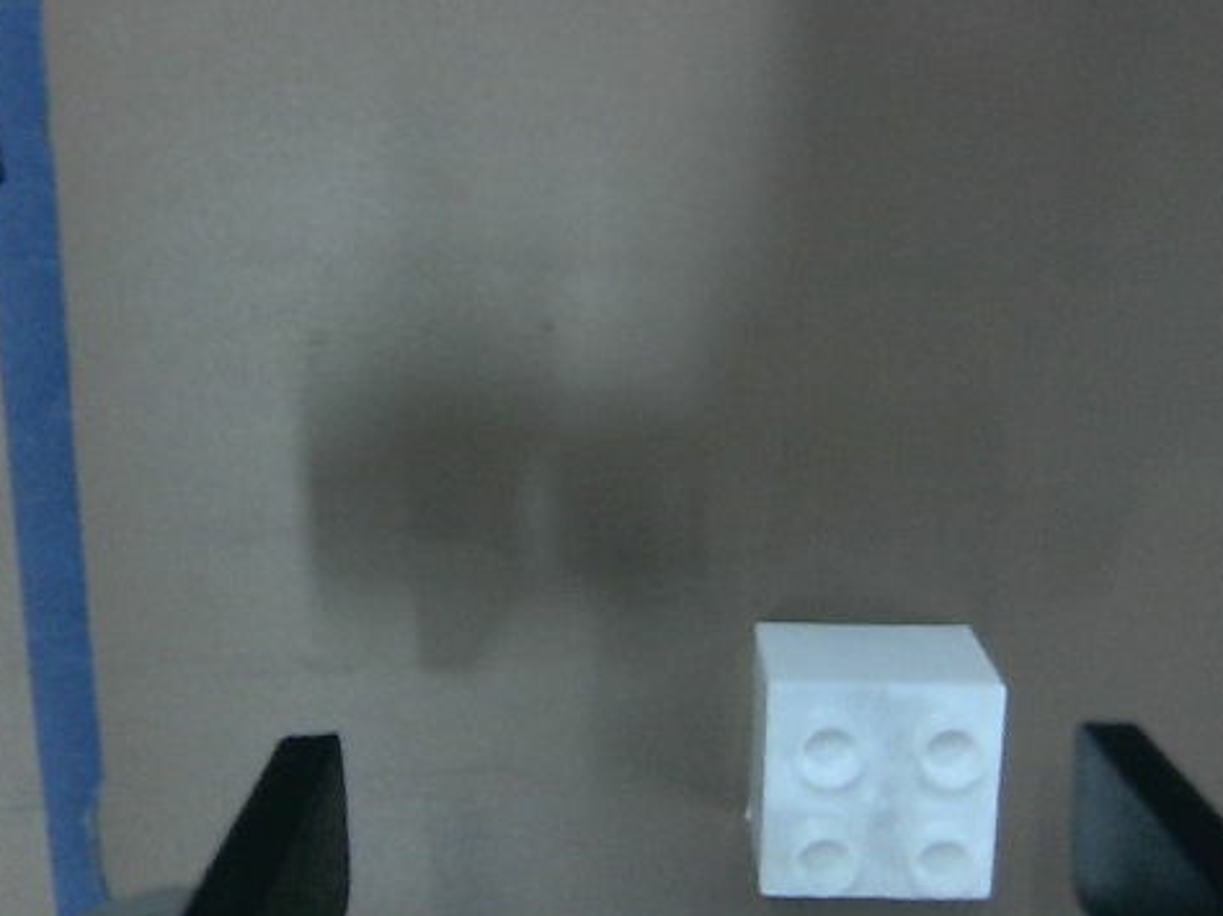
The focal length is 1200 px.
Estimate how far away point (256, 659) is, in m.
0.180
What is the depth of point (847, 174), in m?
0.166
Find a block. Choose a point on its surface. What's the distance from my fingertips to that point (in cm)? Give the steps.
Where the fingertips would meet: at (700, 756), depth ~ 16.0 cm
Block: at (878, 796), depth ~ 15.9 cm
Ahead = object depth - fingertip depth = 15.9 - 16.0 = -0.1 cm
Right of the fingertips ~ 2.3 cm
Down from the fingertips ~ 0.5 cm
Straight-line distance = sqrt(ahead**2 + right**2 + down**2) = sqrt((-0.1)**2 + 2.3**2 + 0.5**2) = 2.4 cm
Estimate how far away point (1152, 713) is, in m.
0.180
